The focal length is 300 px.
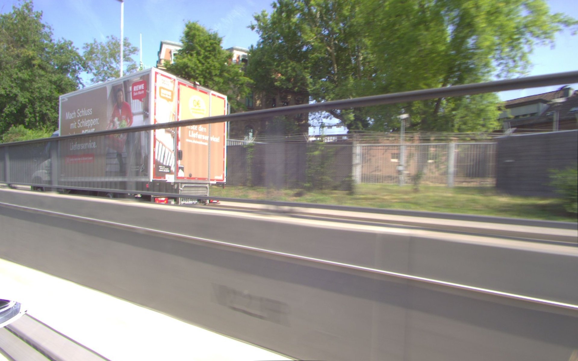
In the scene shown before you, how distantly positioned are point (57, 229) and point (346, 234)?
494cm

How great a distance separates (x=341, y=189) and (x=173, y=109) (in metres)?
7.07

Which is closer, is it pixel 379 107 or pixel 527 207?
pixel 379 107

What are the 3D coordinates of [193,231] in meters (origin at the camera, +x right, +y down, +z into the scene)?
(-1.01, 0.46, 3.13)

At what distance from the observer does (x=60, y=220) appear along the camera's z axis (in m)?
4.87

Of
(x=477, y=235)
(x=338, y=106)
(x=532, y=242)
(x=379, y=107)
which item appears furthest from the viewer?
(x=477, y=235)

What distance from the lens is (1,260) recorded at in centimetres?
619

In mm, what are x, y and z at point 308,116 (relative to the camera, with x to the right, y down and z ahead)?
(173, -594, 2627)

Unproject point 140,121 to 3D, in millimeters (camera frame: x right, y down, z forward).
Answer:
(-3091, -1282, 6123)

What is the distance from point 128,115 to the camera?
6.33 meters

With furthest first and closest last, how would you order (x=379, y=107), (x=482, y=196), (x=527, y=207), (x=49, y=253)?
1. (x=482, y=196)
2. (x=527, y=207)
3. (x=49, y=253)
4. (x=379, y=107)

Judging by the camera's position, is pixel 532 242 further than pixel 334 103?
Yes

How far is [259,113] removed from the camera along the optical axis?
9.49 feet

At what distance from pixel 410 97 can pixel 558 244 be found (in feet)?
17.7

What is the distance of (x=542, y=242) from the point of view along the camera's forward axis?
5.54 m

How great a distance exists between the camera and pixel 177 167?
3630mm

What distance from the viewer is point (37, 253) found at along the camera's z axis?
17.7 feet

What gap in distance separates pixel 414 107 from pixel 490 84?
0.48m

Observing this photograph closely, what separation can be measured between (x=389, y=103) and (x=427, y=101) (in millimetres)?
264

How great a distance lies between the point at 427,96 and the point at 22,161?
796 cm

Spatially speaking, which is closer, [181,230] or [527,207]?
[181,230]

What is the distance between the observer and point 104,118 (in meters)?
6.86

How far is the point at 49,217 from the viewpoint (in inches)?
200
